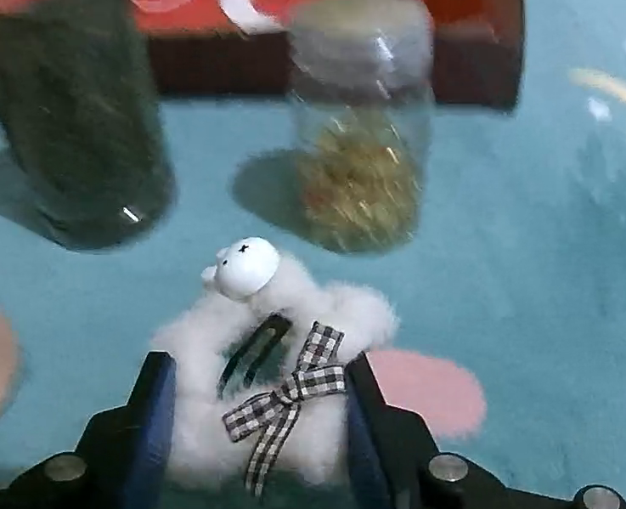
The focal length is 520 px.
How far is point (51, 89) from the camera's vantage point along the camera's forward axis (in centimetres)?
13.1

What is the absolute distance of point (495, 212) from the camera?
0.18m

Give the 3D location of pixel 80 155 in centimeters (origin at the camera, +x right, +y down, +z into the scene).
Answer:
(-7.2, -3.1, 14.9)

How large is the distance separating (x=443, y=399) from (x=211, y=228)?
99 millimetres

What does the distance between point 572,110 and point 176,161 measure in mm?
190

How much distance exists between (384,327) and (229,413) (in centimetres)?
4.3

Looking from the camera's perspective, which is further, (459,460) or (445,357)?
(445,357)

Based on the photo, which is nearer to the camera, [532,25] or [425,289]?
[425,289]

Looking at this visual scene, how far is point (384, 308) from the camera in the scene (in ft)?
0.42

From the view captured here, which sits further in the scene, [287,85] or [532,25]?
[532,25]

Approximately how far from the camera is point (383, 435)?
89 mm

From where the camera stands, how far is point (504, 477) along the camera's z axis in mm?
121

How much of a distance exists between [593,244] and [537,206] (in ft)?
0.09

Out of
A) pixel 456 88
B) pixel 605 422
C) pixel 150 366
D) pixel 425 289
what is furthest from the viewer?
pixel 456 88

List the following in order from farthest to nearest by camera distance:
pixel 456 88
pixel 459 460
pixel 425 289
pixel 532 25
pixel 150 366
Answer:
pixel 532 25 > pixel 456 88 > pixel 425 289 > pixel 150 366 > pixel 459 460

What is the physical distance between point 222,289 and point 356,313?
32 millimetres

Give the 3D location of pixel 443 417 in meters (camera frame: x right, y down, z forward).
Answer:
(0.036, 0.044, 0.133)

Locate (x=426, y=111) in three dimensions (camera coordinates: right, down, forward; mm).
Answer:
(34, -41, 148)

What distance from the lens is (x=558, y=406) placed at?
0.434 feet

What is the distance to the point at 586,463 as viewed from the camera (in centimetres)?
12.0

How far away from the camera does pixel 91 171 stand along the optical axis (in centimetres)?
15.5

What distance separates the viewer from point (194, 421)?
108 millimetres
